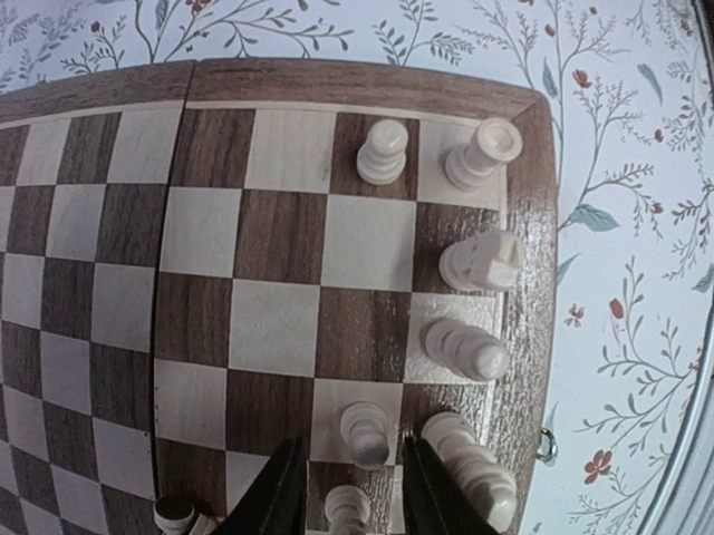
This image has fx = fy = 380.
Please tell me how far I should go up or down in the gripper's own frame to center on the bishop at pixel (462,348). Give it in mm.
Up by 28 millimeters.
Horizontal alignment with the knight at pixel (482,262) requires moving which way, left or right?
Right.
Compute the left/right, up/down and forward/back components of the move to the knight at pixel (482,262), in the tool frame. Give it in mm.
Right by 32 millimeters, up by 47 millimeters and forward by 22 millimeters.
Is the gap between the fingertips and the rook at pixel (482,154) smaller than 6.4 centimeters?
No.
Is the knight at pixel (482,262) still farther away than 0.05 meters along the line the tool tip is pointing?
No.
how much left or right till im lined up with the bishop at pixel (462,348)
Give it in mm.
Right by 27 millimeters.
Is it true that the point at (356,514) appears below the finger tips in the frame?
Yes.
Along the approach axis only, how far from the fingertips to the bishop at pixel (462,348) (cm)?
1.1 centimeters.
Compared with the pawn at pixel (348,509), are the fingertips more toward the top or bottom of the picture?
Top.
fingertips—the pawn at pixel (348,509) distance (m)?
0.032 meters.
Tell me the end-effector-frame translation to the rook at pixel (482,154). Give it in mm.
Right by 35 millimeters, up by 72 millimeters and forward by 40 millimeters.
